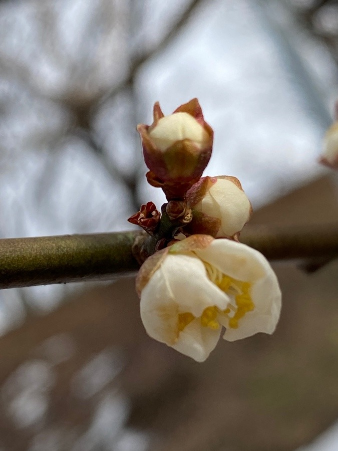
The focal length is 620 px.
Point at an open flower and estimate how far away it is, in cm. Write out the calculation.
Position in the image: (207, 294)
Opposite edges: (141, 299), (279, 289)
Size in the image = sqrt((279 - 141)^2 + (299 - 289)^2) = 138 px
Actual size: about 1.4 cm
Depth = focal length * actual size / size in the image = 620 * 1.4 / 138 = 6.3 cm
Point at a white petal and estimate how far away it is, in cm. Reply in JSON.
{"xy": [177, 296], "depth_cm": 6.2}
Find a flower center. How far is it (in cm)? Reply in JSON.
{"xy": [214, 311], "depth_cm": 6.5}
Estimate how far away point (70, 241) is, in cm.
7.2
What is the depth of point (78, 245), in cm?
7.2
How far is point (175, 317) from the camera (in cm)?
6.3
